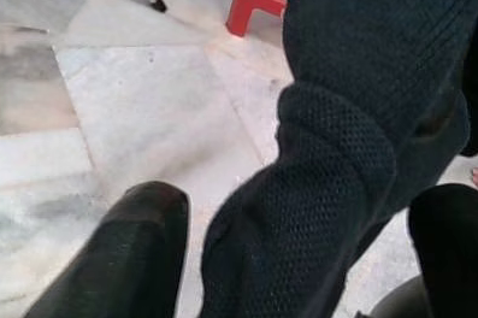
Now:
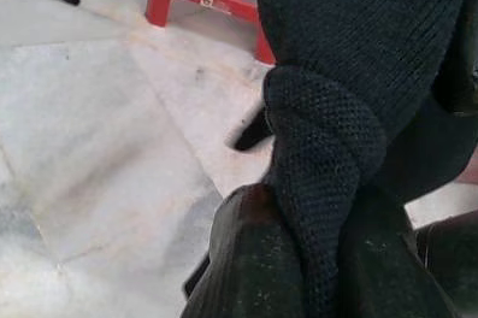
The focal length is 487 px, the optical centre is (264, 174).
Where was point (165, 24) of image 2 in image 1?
[244, 34]
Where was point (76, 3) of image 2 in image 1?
[163, 10]
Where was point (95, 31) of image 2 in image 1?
[179, 38]
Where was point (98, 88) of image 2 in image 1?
[176, 91]
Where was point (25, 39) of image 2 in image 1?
[115, 41]
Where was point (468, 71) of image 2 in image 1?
moved
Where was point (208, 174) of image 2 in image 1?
hidden
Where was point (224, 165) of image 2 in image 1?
hidden
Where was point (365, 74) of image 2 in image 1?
on the gripper
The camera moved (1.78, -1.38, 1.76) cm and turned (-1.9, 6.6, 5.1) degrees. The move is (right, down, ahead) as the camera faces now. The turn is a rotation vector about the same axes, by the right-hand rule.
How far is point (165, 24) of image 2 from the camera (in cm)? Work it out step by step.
In image 1: (244, 34)
Lens distortion: small
Corrected for the turn = (244, 34) rotated by (1.9, -6.6, -5.1) degrees = (173, 19)
Disparity in x = 173 - 165 = 8 px, too small to triangulate
Depth: about 116.7 cm
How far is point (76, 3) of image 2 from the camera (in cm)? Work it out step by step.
In image 1: (163, 10)
Lens distortion: small
Corrected for the turn = (163, 10) rotated by (1.9, -6.6, -5.1) degrees = (85, -1)
Disparity in x = 85 - 76 = 9 px, too small to triangulate
Depth: about 113.5 cm
